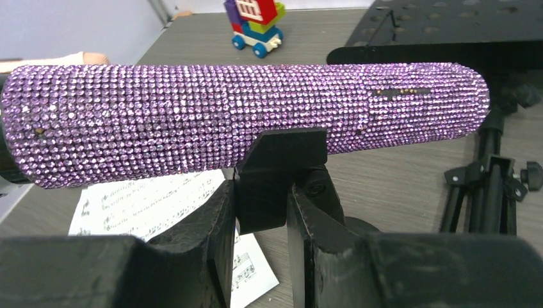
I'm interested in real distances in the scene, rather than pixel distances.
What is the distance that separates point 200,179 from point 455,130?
1.072 ft

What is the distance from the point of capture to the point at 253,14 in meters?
0.46

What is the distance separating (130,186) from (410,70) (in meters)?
0.42

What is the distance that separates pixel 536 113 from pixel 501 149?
0.219ft

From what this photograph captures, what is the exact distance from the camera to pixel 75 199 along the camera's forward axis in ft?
1.50

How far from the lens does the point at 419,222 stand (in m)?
0.29

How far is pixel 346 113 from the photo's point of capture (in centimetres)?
12.6

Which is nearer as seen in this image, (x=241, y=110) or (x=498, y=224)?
(x=241, y=110)

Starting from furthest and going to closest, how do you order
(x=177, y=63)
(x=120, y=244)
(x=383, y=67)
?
(x=177, y=63), (x=383, y=67), (x=120, y=244)

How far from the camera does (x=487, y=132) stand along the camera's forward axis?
11.75 inches

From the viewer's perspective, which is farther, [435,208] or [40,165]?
[435,208]

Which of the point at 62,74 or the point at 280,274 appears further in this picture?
the point at 280,274

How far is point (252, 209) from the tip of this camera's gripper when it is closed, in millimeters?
21

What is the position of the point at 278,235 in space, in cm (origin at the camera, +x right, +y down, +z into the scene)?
(1.3, 9.2, 32.9)

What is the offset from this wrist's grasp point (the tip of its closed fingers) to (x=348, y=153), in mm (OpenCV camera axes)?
(108, -23, 214)

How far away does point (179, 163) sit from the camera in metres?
0.11

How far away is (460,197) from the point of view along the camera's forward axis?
279mm

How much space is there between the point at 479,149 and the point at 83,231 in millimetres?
531

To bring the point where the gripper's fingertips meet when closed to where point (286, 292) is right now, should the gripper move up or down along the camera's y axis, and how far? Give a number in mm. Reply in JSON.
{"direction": "down", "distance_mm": 22}

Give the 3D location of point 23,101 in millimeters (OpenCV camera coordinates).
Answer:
(-82, -19, 92)

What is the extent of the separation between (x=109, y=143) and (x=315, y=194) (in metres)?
0.09

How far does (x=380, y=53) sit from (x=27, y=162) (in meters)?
0.36

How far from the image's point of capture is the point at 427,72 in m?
0.15

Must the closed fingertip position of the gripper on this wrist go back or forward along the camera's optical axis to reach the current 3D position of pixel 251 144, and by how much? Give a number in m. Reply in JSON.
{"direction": "back", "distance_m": 0.033}

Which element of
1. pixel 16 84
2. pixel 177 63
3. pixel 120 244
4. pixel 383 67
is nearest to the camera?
pixel 120 244

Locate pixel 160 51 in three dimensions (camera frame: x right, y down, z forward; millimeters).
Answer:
(-256, -251, 653)

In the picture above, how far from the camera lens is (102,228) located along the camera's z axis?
40.4cm
